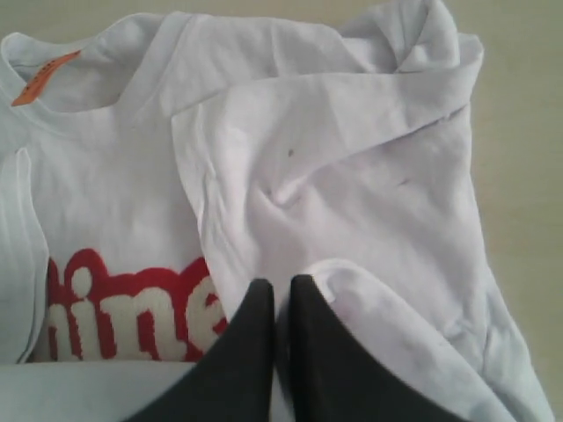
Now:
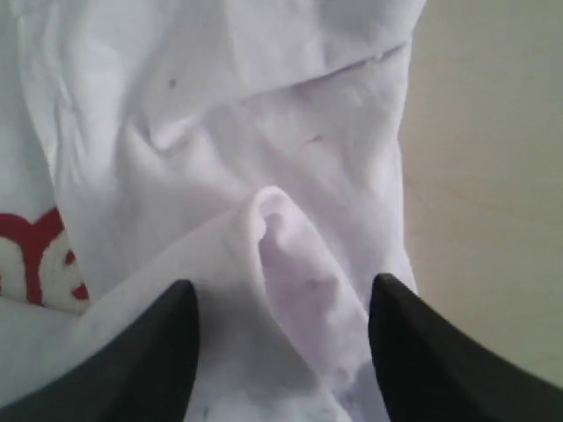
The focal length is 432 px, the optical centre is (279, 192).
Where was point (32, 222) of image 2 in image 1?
[178, 273]
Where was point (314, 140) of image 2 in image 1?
[404, 182]
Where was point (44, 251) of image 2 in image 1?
[189, 296]
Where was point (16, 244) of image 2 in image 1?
[166, 293]
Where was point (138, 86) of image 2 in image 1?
[262, 158]
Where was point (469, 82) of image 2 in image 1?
[522, 128]
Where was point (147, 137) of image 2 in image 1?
[269, 196]
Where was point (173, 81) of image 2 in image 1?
[291, 151]
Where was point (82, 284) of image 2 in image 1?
[222, 319]
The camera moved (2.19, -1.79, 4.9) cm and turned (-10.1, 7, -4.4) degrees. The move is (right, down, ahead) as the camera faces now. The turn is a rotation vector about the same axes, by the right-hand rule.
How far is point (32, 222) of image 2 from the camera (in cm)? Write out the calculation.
Match in image 1: (178, 273)
Lens distortion: small
Without the rotation = (178, 273) rotated by (10.1, -7, 4.4) degrees = (119, 187)
Disparity in x = 119 - 32 = 87 px
Pixels from centre = 119 - 279 = -160 px
Depth = (focal length × move right - pixels from centre × move ahead) / disparity = (432 × 2.19 - (-160) × 4.9) / 87 = (946.08 - (-784)) / 87 = 1730.08 / 87 = 19.9 cm
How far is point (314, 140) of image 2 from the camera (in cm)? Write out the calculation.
Match in image 1: (404, 182)
Lens distortion: small
Without the rotation = (404, 182) rotated by (10.1, -7, 4.4) degrees = (353, 114)
Disparity in x = 353 - 314 = 39 px
Pixels from centre = 353 - 279 = 74 px
Depth = (focal length × move right - pixels from centre × move ahead) / disparity = (432 × 2.19 - 74 × 4.9) / 39 = (946.08 - 362.6) / 39 = 583.48 / 39 = 15.0 cm
